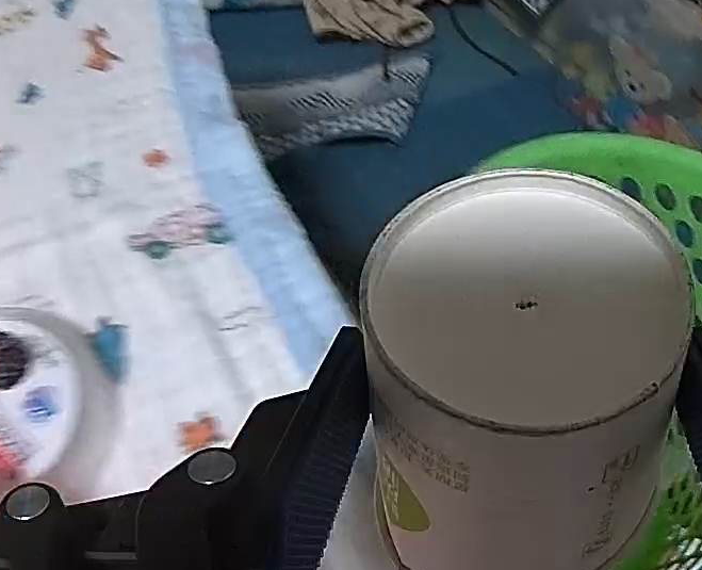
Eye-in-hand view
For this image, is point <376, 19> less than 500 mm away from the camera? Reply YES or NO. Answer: NO
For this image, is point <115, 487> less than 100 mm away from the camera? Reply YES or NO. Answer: NO
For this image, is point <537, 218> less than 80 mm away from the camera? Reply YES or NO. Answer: NO
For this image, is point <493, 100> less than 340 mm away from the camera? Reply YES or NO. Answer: NO
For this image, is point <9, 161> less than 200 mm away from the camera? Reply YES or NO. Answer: NO
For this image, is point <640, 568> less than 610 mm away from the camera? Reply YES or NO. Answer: YES
